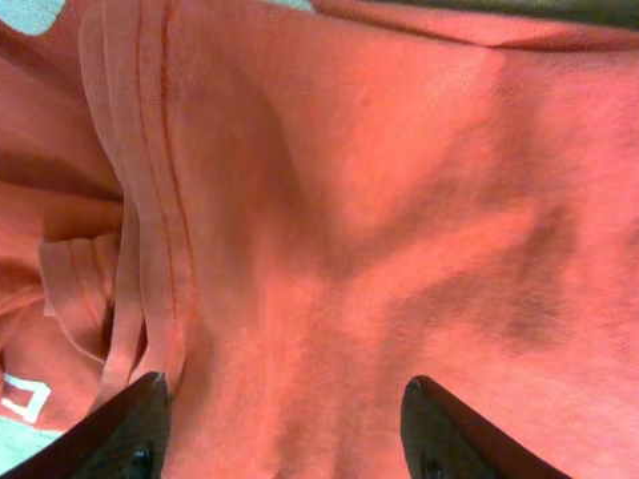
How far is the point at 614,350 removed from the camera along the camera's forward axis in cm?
12.8

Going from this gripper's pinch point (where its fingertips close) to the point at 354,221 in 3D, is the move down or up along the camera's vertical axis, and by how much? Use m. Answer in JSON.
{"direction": "up", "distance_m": 0.040}

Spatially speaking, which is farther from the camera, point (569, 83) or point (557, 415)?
point (557, 415)

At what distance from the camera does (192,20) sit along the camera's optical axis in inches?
4.68

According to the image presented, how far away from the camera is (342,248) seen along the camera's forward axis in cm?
13.0

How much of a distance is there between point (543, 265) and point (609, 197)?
24mm

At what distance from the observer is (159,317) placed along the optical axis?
13.0 cm

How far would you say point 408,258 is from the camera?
130 millimetres

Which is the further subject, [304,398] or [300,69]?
[304,398]

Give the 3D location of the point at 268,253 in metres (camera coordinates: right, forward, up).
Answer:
(-0.016, 0.130, -0.004)

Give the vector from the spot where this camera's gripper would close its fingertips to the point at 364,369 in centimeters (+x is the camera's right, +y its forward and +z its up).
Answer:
(2.2, 4.5, -0.7)

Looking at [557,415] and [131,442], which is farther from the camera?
[557,415]

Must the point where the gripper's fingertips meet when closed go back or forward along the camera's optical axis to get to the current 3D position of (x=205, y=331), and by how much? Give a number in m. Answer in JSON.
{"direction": "forward", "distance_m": 0.039}

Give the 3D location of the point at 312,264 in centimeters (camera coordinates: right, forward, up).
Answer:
(-0.2, 13.2, -0.7)

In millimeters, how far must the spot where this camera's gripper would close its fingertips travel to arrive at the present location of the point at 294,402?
52

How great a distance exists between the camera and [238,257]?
0.128 meters

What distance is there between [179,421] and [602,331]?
5.18 inches

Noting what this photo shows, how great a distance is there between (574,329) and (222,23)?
0.434ft

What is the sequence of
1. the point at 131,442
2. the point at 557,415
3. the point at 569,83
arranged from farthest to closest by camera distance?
the point at 557,415, the point at 569,83, the point at 131,442

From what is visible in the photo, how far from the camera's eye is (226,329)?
133mm

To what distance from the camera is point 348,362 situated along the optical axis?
13.9 centimetres

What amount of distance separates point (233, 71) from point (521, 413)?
0.436 ft

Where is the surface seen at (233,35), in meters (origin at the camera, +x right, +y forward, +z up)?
(-0.025, 0.121, 0.058)

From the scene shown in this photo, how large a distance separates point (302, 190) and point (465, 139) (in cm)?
4.7

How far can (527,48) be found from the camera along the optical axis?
119 millimetres

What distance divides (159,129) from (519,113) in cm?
9.7

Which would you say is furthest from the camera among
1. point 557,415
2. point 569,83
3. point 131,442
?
point 557,415
